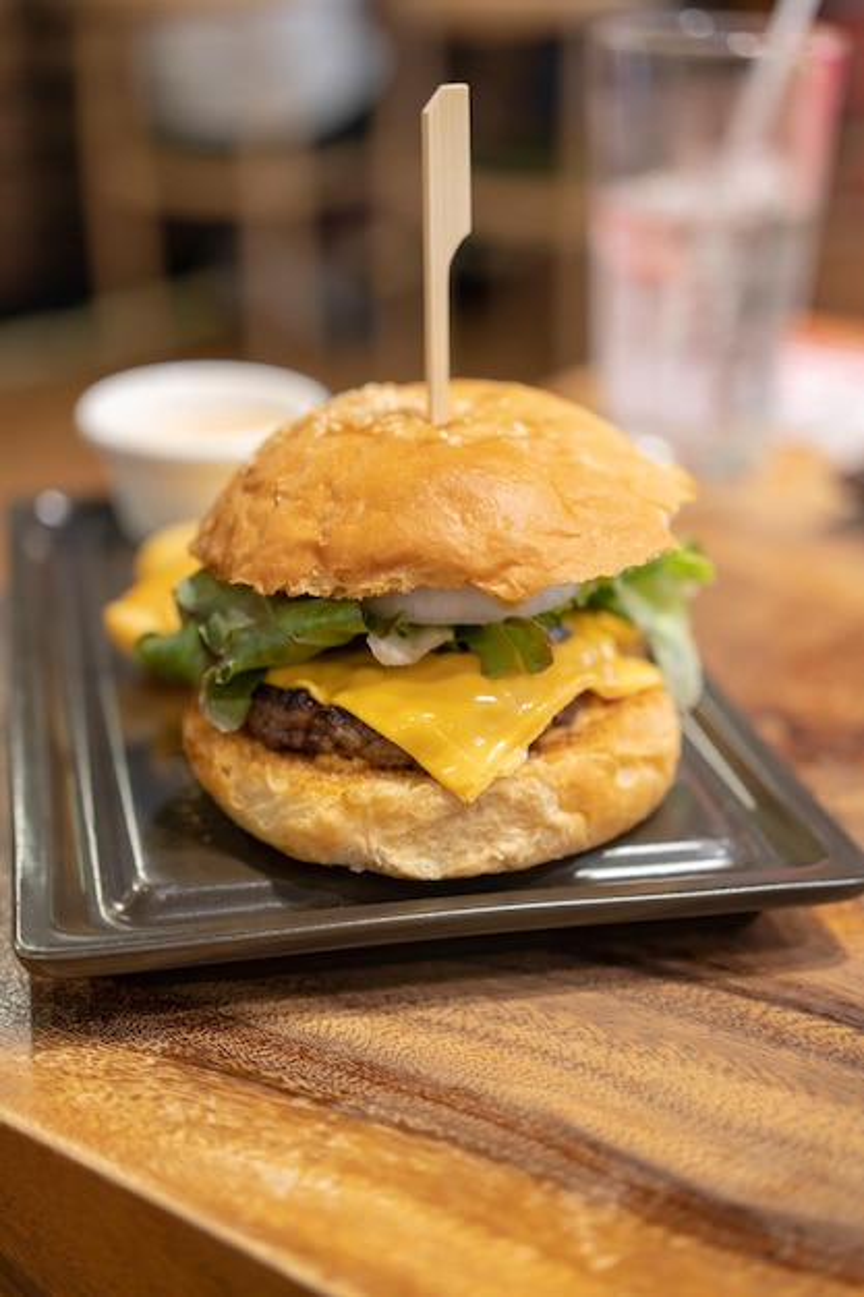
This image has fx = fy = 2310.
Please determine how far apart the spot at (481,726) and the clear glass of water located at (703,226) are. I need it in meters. 0.302
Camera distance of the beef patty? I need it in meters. 0.485
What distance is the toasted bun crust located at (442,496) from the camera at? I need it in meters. 0.473
